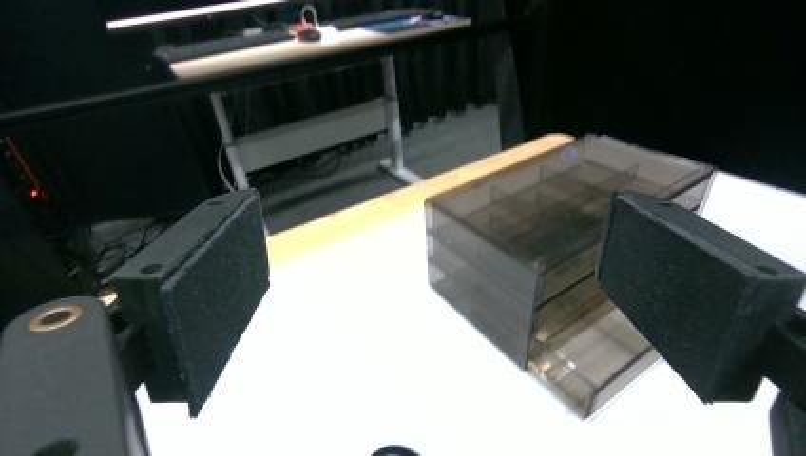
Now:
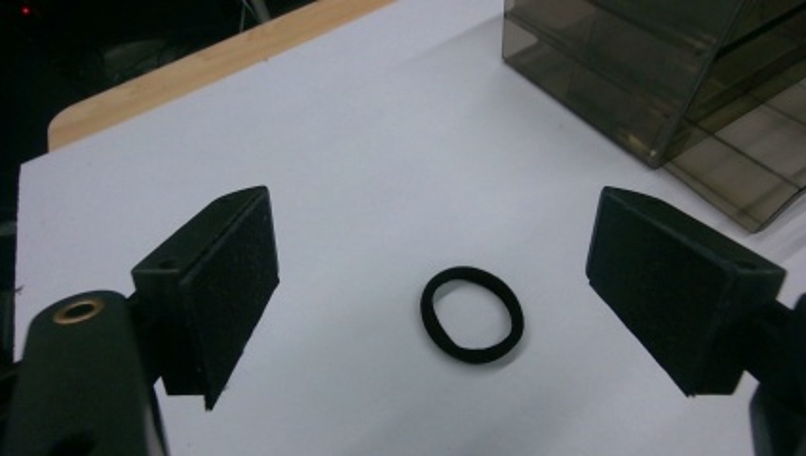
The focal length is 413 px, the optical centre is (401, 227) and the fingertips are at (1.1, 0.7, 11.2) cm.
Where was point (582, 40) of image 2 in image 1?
[469, 280]
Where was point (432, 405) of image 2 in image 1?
out of view
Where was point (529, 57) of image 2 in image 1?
[445, 285]
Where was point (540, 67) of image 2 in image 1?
[453, 292]
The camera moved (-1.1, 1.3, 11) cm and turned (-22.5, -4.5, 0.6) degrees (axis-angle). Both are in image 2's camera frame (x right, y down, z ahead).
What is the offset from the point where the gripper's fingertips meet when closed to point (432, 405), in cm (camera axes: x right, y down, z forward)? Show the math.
In image 1: out of view, so can't triangulate
Depth by eye ≈ 16.9 cm
Right of the camera = (x − centre x) × depth / focal length = (432 − 401) × 16.9 / 413 = 1.3 cm
Down from the camera = (y − centre y) × depth / focal length = (405 − 227) × 16.9 / 413 = 7.3 cm
Offset = (right, down, depth) − fingertips = (1.3, 7.3, 16.9) − (1.1, 0.7, 11.2) = (0.2, 6.6, 5.7) cm
Is that point where the fingertips would close? no
